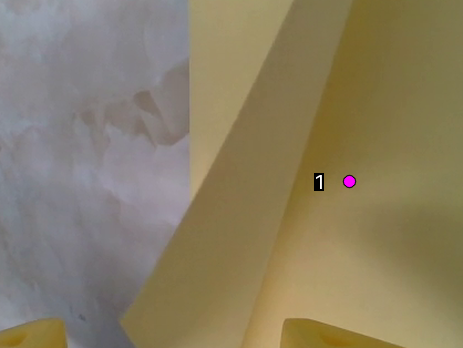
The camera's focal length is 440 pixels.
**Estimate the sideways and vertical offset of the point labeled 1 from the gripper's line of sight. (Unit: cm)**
4 right, 2 up

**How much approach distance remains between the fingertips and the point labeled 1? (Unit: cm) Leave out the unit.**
3

